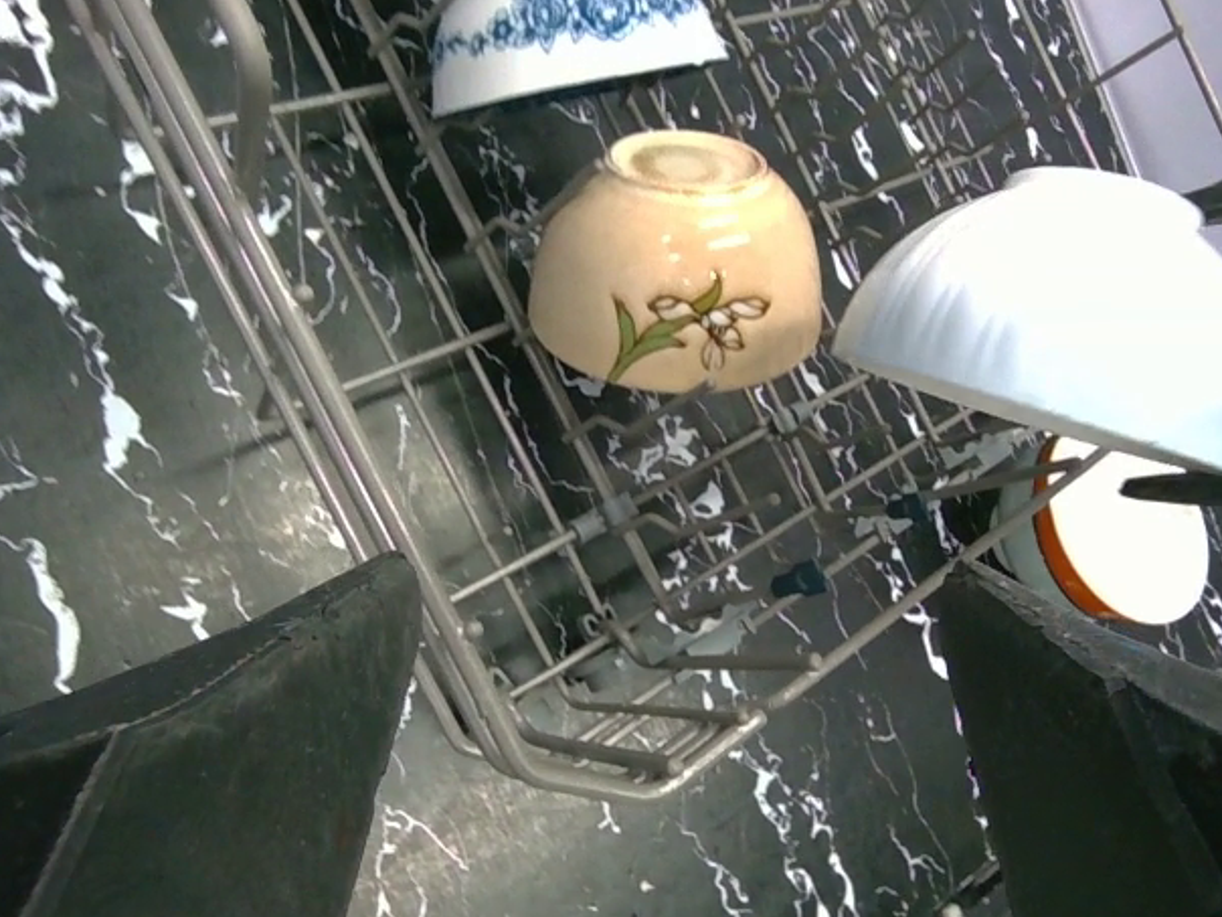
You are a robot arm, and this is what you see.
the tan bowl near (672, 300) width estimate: 102 millimeters
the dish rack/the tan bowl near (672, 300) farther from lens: The dish rack
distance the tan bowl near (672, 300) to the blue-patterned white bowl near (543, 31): 99 millimeters
